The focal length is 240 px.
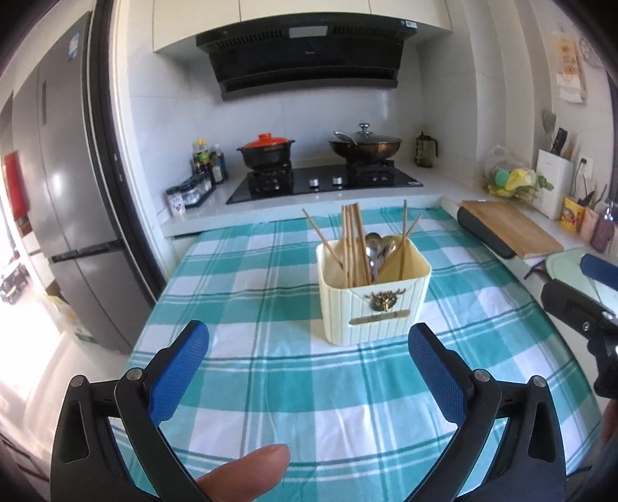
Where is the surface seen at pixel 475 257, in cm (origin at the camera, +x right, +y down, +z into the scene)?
(44.0, 0.5, 51.2)

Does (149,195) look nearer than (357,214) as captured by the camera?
No

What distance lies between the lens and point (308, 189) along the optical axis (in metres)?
0.869

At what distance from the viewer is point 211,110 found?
3.386 ft

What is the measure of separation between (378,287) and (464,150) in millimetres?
927

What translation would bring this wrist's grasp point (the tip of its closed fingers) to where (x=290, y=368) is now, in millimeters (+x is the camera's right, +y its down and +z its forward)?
(-26, 140, 209)

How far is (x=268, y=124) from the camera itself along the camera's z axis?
1113 mm

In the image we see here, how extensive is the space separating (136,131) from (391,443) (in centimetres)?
102.0

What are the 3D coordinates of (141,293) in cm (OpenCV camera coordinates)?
(-72.3, 16.4, 85.2)

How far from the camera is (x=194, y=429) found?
0.812 feet

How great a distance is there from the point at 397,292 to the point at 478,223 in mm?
459

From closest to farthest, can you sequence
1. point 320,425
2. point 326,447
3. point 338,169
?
point 326,447, point 320,425, point 338,169

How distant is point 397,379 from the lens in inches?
11.86

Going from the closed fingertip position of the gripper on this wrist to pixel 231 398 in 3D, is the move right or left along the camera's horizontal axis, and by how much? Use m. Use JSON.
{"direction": "left", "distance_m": 0.112}

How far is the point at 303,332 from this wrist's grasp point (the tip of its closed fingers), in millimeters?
288

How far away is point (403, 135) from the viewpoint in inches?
45.03

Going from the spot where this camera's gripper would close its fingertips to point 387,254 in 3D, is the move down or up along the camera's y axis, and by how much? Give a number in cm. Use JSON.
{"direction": "up", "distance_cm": 3.7}

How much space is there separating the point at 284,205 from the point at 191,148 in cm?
70.1

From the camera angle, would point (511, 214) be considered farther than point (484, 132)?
No

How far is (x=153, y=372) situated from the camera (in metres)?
0.067

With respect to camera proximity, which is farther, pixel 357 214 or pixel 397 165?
pixel 397 165

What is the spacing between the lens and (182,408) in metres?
0.276

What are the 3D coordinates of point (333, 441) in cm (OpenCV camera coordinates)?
(3.3, 23.6, 23.5)

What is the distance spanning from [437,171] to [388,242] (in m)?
0.914

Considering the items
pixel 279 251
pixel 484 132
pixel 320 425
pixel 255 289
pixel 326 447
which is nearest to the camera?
pixel 326 447

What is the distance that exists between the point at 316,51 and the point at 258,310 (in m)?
1.074

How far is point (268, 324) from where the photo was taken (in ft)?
1.377
